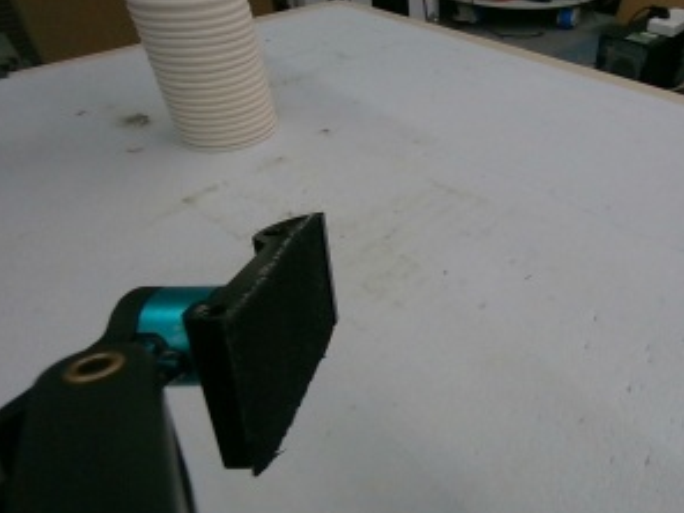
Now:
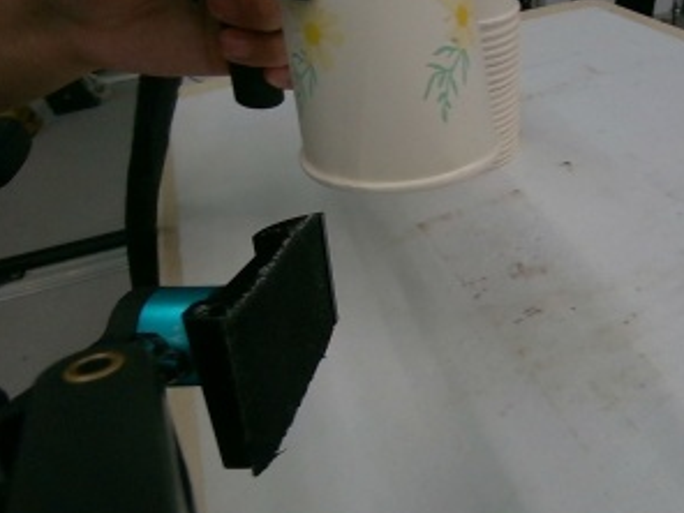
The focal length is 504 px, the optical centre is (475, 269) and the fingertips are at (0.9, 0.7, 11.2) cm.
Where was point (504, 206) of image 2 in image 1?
[271, 173]
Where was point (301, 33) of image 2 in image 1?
out of view
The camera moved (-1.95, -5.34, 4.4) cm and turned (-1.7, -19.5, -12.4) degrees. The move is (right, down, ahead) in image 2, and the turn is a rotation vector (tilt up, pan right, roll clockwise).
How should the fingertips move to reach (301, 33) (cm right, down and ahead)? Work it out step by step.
Same point in image 1: out of view, so can't triangulate
Depth ~ 14.3 cm
Right of the camera = (x - centre x) * depth / focal length = (301 - 475) * 14.3 / 504 = -4.9 cm
Down from the camera = (y - centre y) * depth / focal length = (33 - 269) * 14.3 / 504 = -6.7 cm
From the fingertips = (right, down, depth) - fingertips = (-4.9, -6.7, 14.3) - (0.9, 0.7, 11.2) = (-5.8, -7.4, 3.1) cm
If I closed now, would that point be between the fingertips? no
